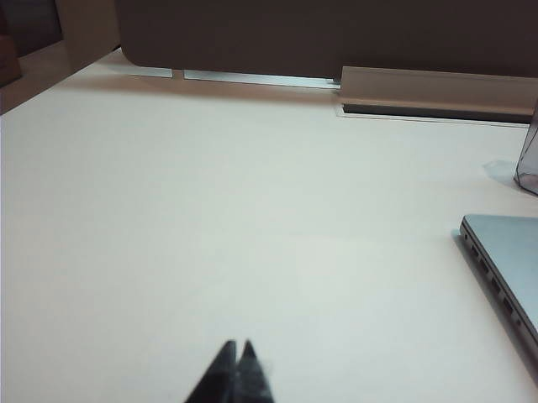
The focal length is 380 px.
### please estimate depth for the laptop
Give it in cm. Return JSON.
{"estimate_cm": 33.0}

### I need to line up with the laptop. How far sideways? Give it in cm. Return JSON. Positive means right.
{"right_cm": 20.1}

